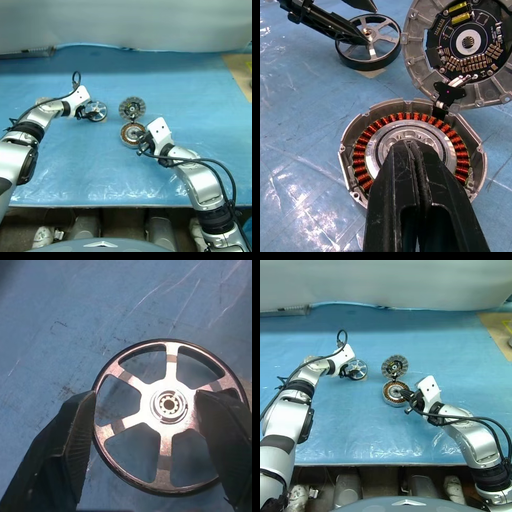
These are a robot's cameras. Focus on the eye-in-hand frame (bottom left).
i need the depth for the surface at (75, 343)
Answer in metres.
Around 0.172 metres.
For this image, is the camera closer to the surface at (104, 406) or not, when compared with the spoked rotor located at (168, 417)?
no
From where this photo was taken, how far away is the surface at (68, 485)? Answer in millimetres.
Somewhere near 67 millimetres.
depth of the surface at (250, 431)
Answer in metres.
I'd say 0.066 metres.
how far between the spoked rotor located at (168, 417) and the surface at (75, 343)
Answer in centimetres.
Around 10.7 centimetres.
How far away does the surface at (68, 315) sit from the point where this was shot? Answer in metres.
Close to 0.185 metres.
